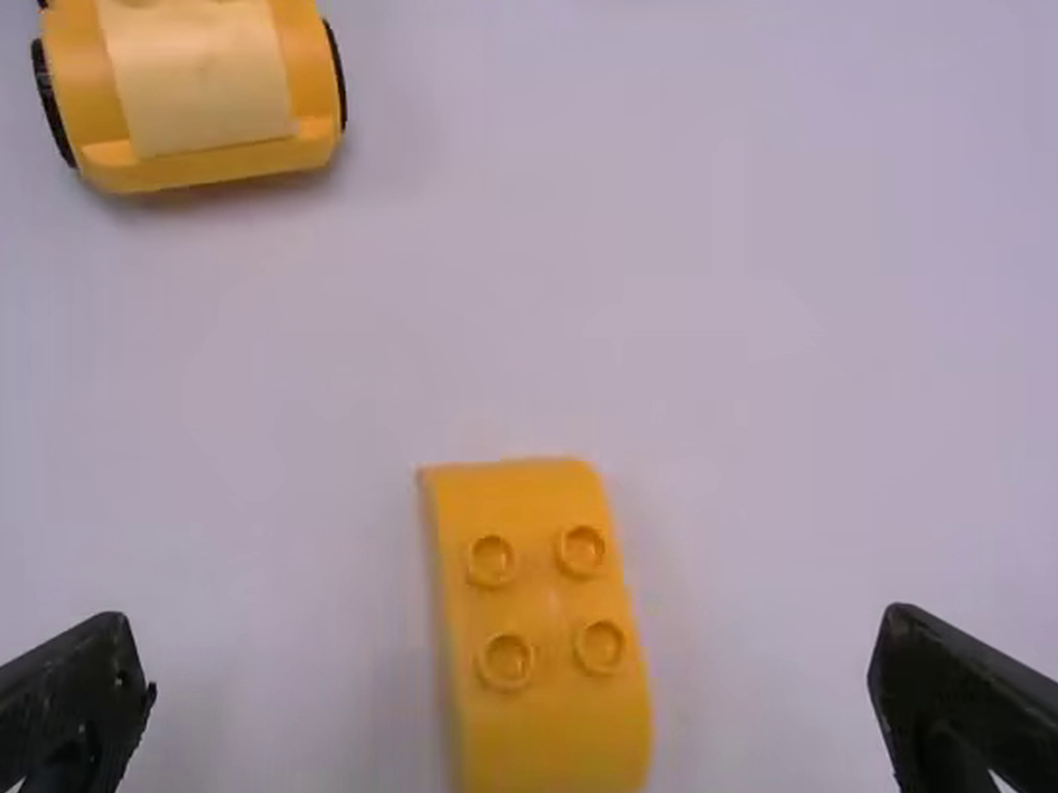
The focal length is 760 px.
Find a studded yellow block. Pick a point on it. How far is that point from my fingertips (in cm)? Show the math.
Where the fingertips would meet: at (507, 654), depth ≈ 9.5 cm
Studded yellow block: at (545, 676), depth ≈ 11.9 cm
Ahead = object depth − fingertip depth = 11.9 − 9.5 = 2.4 cm
Right of the fingertips ≈ 0.6 cm
Down from the fingertips ≈ 1.2 cm
Straight-line distance = √(ahead² + right² + down²) = √(2.4² + 0.6² + 1.2²) = 2.7 cm
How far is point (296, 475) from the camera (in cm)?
14.9
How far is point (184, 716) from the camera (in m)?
0.126
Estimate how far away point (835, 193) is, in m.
0.219
